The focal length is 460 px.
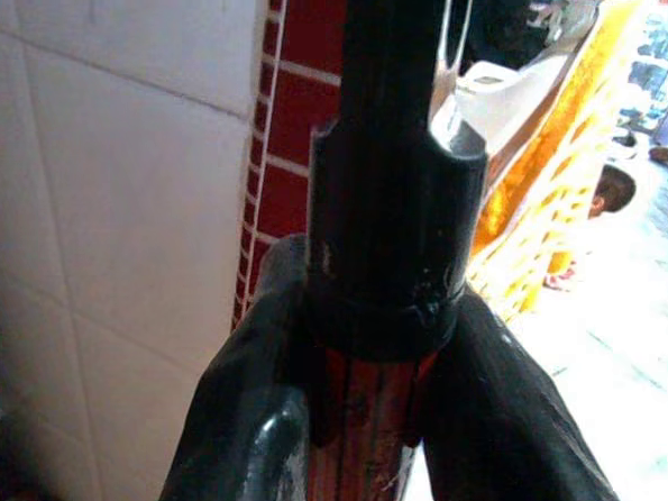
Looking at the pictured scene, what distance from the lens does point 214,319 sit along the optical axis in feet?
1.104

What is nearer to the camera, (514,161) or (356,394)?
(356,394)

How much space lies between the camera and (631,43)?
2.801 ft

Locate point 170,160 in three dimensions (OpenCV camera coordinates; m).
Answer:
(-0.102, -0.056, 0.285)

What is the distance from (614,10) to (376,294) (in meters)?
0.971

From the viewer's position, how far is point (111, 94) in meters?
0.280

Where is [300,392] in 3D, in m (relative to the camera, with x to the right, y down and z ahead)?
(-0.004, 0.019, 0.060)

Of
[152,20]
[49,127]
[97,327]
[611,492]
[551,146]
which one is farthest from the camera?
[551,146]

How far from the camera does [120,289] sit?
1.226 feet

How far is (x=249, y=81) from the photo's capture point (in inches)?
9.22

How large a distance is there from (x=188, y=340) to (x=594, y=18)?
850 millimetres

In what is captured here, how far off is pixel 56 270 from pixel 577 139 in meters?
0.885

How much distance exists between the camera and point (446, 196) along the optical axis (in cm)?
5.6

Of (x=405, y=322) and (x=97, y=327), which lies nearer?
(x=405, y=322)

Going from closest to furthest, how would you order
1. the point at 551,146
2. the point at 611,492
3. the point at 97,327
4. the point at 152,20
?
the point at 611,492, the point at 152,20, the point at 97,327, the point at 551,146

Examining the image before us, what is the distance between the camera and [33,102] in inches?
12.38

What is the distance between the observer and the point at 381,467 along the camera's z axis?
7.9 centimetres

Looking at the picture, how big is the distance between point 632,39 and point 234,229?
0.910 m

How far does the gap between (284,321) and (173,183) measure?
0.251m

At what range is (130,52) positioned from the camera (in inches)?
10.18

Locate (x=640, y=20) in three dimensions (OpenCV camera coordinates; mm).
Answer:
(553, -414, 839)

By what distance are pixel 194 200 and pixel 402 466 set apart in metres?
0.243

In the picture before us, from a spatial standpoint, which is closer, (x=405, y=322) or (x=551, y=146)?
(x=405, y=322)
